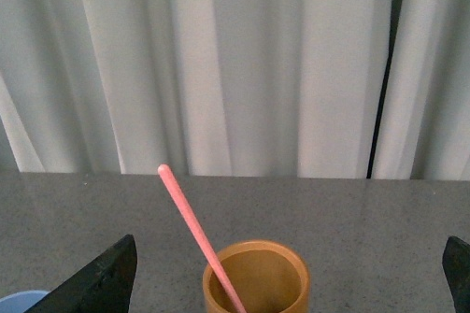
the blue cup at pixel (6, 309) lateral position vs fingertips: 7.9 in left
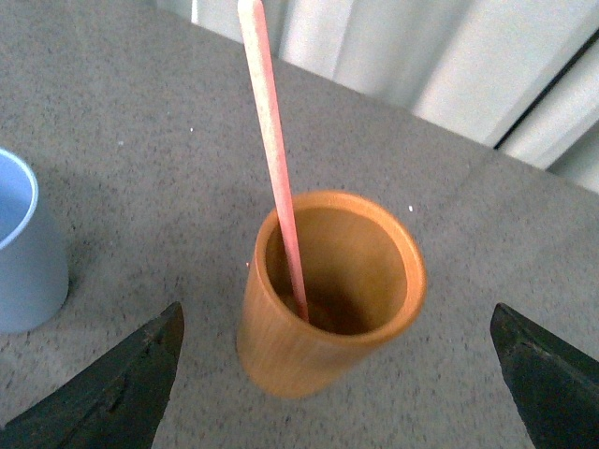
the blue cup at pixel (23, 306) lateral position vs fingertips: 6.3 in left
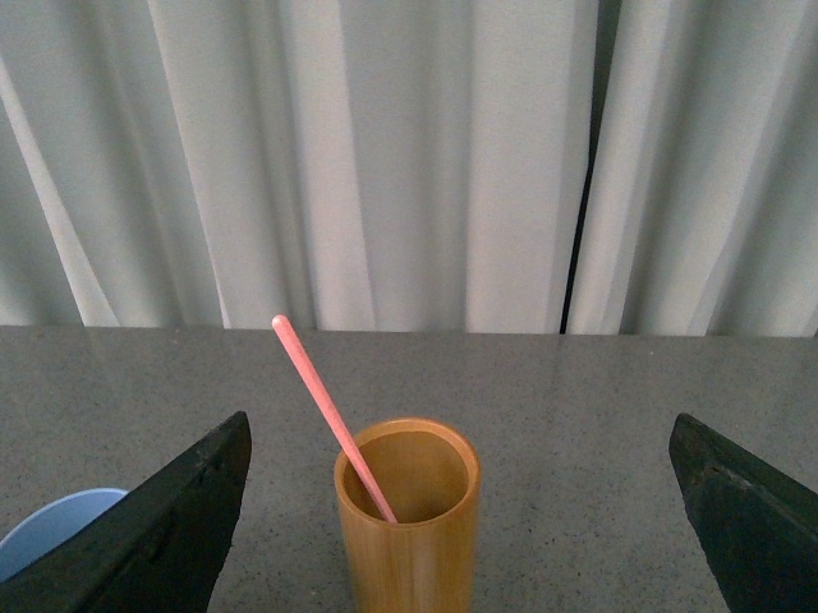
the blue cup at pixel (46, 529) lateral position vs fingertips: 8.2 in left
